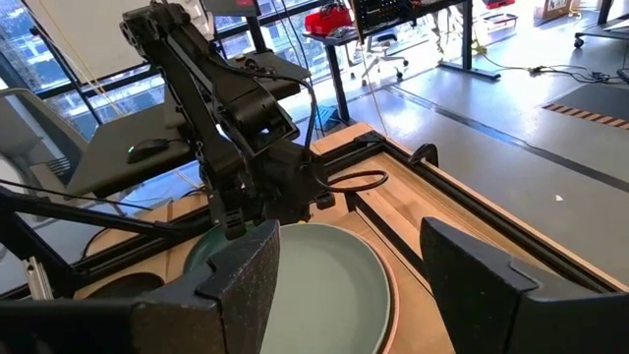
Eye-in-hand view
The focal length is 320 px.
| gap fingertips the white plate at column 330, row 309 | 9 in |
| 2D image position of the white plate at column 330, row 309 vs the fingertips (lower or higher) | lower |
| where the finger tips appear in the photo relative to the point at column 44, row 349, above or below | above |
